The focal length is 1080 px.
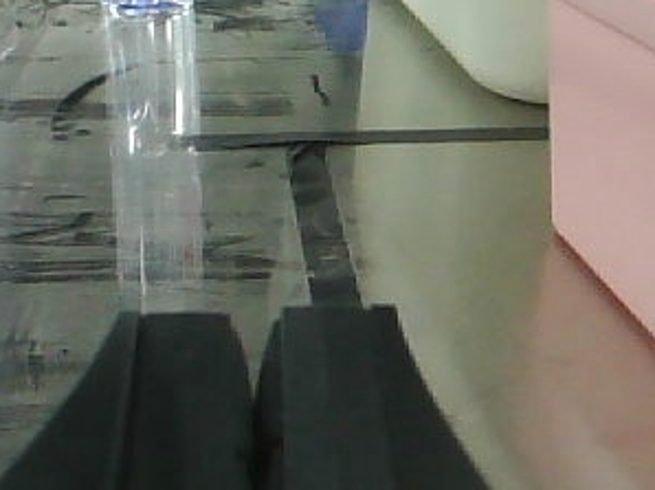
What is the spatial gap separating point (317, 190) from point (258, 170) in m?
0.029

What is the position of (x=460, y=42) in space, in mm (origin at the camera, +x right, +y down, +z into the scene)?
(64, -97, 522)

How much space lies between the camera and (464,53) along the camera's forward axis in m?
0.517

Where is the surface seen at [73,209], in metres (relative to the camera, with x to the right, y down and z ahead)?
(-0.092, -0.012, 0.393)

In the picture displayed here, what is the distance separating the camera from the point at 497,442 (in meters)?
0.278

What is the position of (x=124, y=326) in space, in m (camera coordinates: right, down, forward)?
(-0.020, 0.008, 0.106)

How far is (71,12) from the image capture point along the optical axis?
65.1 cm

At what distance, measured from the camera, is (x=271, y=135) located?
0.470 meters

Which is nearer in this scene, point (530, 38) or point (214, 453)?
point (214, 453)

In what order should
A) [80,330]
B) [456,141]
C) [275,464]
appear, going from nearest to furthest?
[275,464] → [80,330] → [456,141]

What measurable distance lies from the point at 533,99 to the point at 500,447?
261mm

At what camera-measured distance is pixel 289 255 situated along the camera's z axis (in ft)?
1.204

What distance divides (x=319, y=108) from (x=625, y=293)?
20.5 cm

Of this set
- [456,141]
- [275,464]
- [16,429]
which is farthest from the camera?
[456,141]

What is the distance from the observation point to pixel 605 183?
332 millimetres

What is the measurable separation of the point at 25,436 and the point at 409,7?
415mm

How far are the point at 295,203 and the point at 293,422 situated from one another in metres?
0.319

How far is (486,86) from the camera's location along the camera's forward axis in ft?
1.690

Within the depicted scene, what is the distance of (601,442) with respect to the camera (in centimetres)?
27.9

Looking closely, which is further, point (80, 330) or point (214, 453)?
point (80, 330)

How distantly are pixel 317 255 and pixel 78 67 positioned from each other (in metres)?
0.244

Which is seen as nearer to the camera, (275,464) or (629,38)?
(275,464)

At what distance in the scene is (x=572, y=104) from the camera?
0.346 meters
